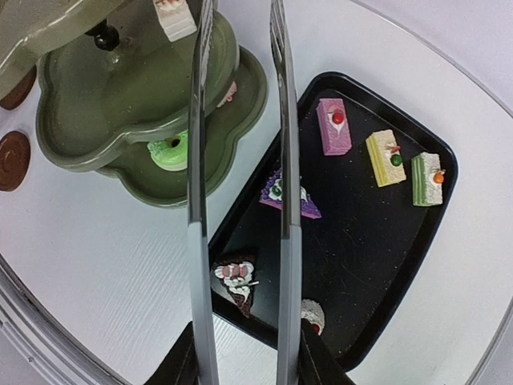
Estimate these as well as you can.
Quick check: is the pink cake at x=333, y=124 to the left of the end effector? Yes or no? No.
Is the tray at x=367, y=245 close enough for the gripper's fingertips, given they can travel 43 cm at most? Yes or no? Yes.
With the pink cake as the fixed target, is the tray at x=367, y=245 moved down or up in the image? Up.
